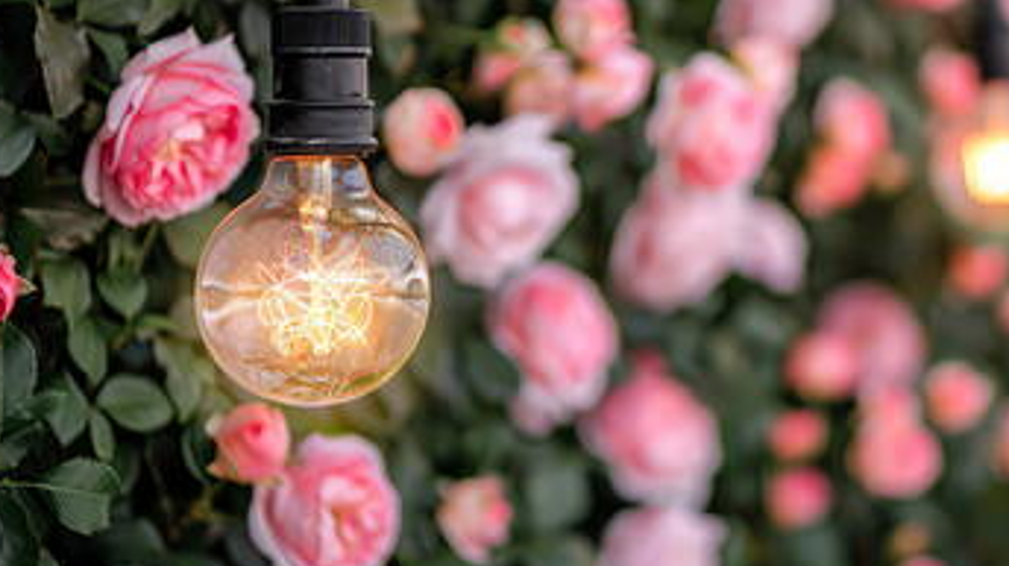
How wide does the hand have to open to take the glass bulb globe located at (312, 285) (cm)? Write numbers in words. Nine centimetres
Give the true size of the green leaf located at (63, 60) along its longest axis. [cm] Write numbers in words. Four centimetres
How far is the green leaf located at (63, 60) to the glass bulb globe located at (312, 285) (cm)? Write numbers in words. Fifteen centimetres
